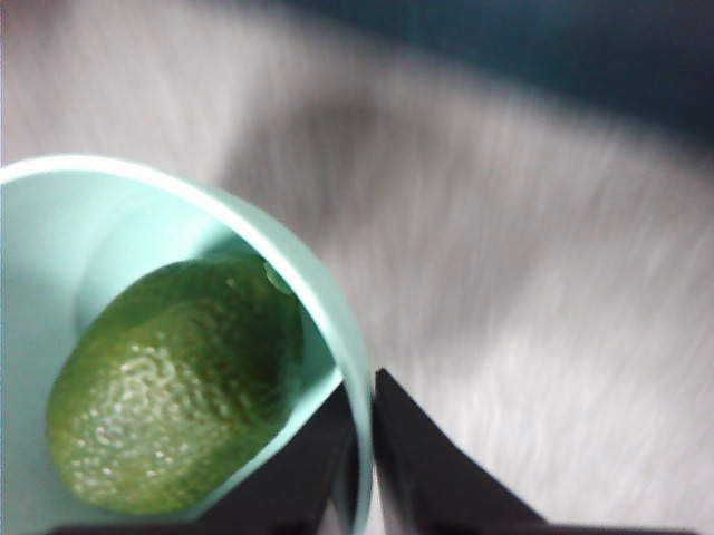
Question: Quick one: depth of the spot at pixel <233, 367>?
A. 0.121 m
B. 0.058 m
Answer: A. 0.121 m

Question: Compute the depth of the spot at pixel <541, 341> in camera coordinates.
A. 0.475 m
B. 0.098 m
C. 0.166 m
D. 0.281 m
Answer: C. 0.166 m

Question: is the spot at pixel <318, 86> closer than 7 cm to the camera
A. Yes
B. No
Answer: B. No

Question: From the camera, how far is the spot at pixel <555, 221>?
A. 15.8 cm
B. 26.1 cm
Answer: A. 15.8 cm

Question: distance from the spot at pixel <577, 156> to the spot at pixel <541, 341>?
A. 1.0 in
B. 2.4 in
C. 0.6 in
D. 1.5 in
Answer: B. 2.4 in

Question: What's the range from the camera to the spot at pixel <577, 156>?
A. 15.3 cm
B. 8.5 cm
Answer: A. 15.3 cm

